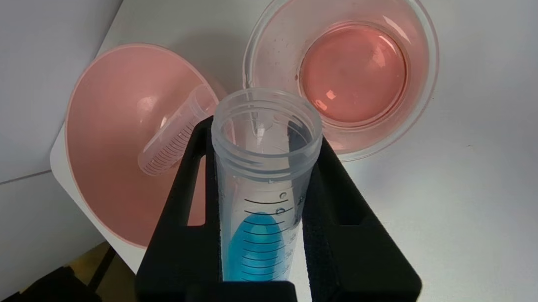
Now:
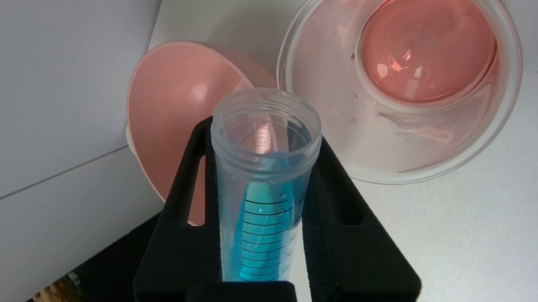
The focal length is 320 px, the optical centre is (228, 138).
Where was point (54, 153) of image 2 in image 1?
out of view
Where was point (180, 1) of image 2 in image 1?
[135, 20]
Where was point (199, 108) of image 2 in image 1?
[143, 123]
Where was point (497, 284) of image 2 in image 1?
hidden
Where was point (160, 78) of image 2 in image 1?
[110, 84]
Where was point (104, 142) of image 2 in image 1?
[24, 160]
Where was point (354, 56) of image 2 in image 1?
[297, 77]
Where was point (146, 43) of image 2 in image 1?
[91, 58]
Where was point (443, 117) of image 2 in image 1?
[367, 135]
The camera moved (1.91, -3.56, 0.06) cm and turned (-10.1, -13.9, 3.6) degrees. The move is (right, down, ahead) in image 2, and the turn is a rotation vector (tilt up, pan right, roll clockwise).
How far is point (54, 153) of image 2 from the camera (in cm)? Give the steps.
In image 1: out of view, so can't triangulate
Depth by eye ≈ 34.5 cm
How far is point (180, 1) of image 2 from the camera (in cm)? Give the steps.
In image 1: (135, 20)
Lens distortion: small
With the camera's turn undone = (135, 20) rotated by (10.1, 13.9, -3.6) degrees = (202, -38)
Shift in y = -38 − 1 = -39 px
Pixels from centre = -38 − 138 = -176 px
Depth = (focal length × move down − pixels from centre × move ahead) / shift = (320 × (-3.56) − (-176) × 0.06) / (-39) = (-1139.2 − (-10.56)) / (-39) = -1128.64 / (-39) = 28.9 cm
